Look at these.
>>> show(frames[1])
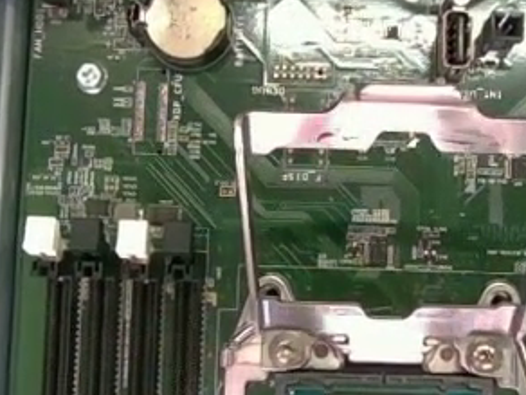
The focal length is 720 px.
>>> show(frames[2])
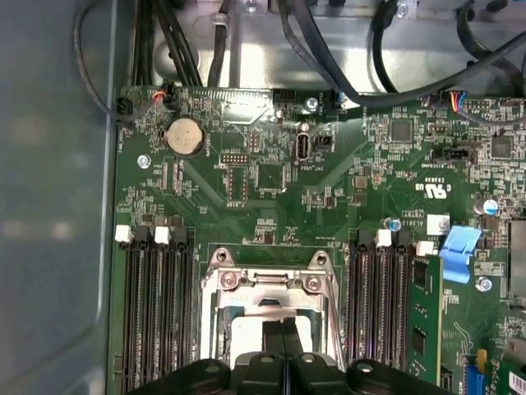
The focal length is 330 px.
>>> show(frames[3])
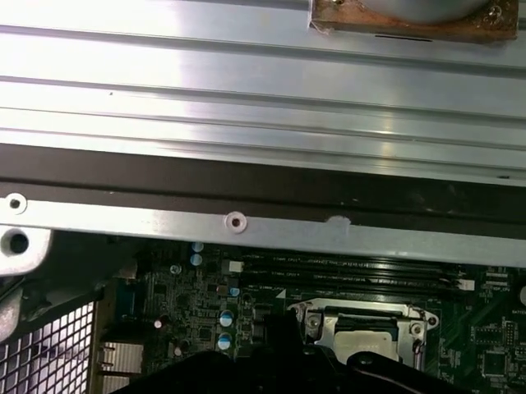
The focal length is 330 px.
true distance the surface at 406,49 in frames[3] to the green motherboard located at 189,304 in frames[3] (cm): 25
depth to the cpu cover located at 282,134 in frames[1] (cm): 13
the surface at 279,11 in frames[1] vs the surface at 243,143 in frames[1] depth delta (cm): 5
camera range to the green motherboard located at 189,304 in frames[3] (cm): 22
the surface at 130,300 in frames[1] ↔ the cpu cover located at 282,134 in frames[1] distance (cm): 7
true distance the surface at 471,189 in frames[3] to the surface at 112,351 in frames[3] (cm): 20
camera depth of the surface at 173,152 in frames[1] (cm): 18
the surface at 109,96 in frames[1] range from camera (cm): 18
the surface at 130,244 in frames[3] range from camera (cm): 16
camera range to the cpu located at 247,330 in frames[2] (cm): 17
